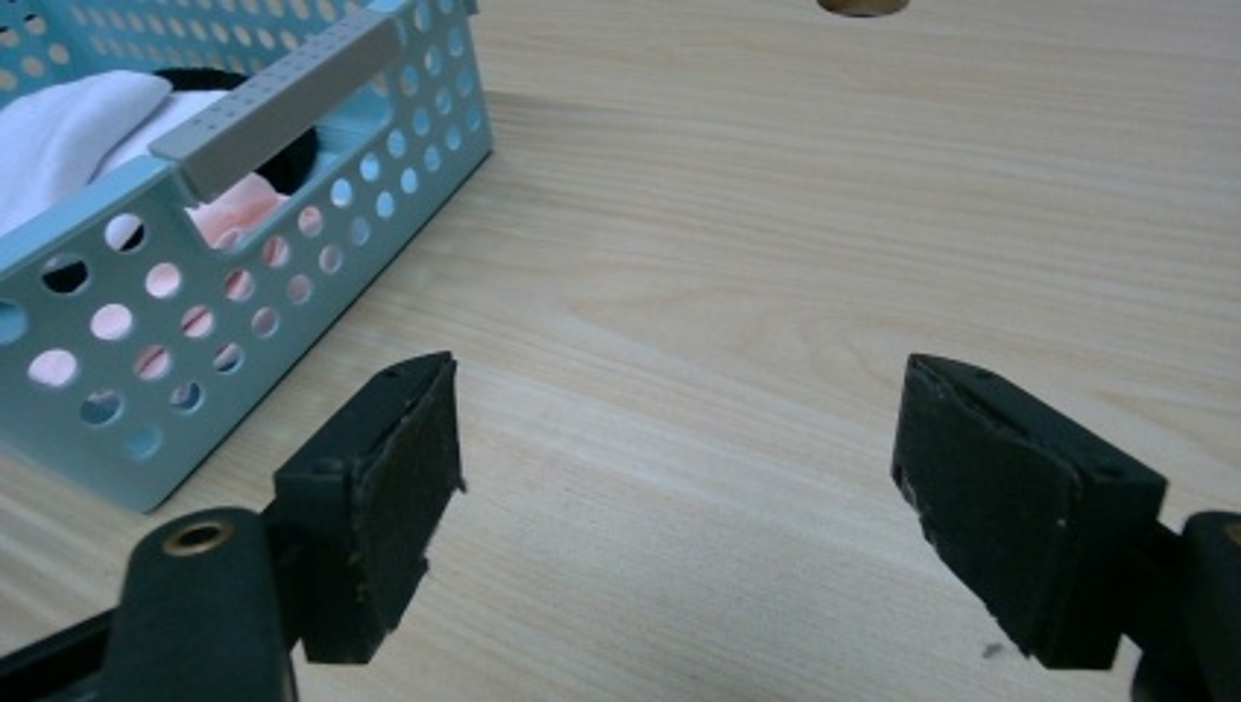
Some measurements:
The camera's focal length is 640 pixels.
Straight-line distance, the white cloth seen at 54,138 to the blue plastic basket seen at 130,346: 13 cm.
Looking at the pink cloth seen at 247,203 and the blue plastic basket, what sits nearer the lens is the blue plastic basket.
